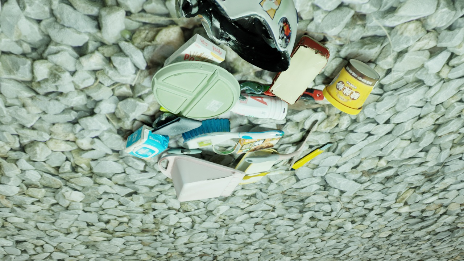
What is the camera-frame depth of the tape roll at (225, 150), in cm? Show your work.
Edges: (213, 151), (237, 142)
Real size across the line of sight ≈ 8.9 cm
Size in pixels = √((237 - 213)² + (151 - 142)²) = 26 px
Focal length ≈ 330 px
Distance = focal length × real size / size in pixels = 330 × 8.9 / 26 = 113.0 cm
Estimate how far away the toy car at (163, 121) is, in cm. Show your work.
Edges: (152, 126), (175, 115)
Real size across the line of sight ≈ 7.7 cm
Size in pixels = √((175 - 152)² + (126 - 115)²) = 25 px
Distance = focal length × real size / size in pixels = 330 × 7.7 / 25 = 101.6 cm
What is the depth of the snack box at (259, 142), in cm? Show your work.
Edges: (236, 144), (283, 134)
Real size across the line of sight ≈ 15.5 cm
Size in pixels = √((283 - 236)² + (144 - 134)²) = 48 px
Distance = focal length × real size / size in pixels = 330 × 15.5 / 48 = 106.6 cm
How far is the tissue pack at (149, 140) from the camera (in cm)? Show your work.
Edges: (129, 135), (162, 152)
Real size across the line of sight ≈ 11.5 cm
Size in pixels = √((162 - 129)² + (152 - 135)²) = 37 px
Distance = focal length × real size / size in pixels = 330 × 11.5 / 37 = 102.6 cm
